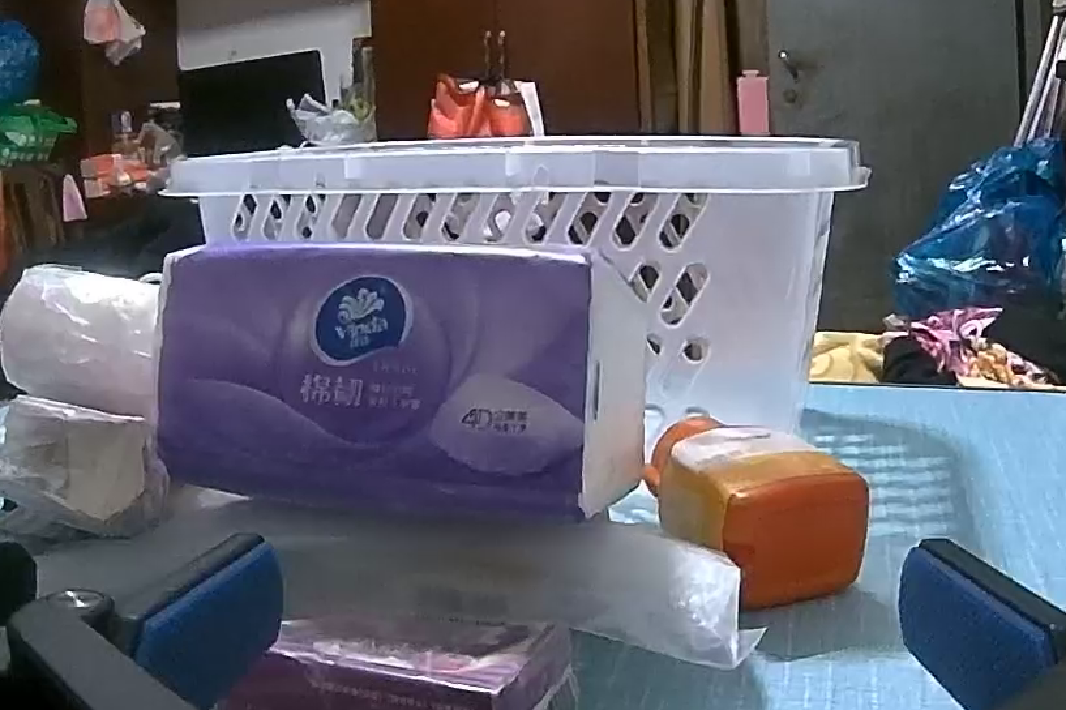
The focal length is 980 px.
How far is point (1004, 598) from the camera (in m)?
0.100
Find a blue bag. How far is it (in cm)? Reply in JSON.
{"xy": [993, 240], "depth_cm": 156.0}
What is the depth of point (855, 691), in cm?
23.0
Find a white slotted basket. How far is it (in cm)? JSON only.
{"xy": [718, 229], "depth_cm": 32.5}
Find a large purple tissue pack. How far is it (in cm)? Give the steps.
Pixel: (347, 376)
Edge pixels: (397, 511), (407, 245)
Span in pixels = √((407 − 397)² + (511 − 245)²) = 266 px
Physical span ≈ 6.5 cm
Distance = focal length × physical span / span in pixels = 980 × 6.5 / 266 = 23.9 cm
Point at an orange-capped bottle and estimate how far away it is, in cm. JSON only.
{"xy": [769, 500], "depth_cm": 26.9}
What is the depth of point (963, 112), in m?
2.651
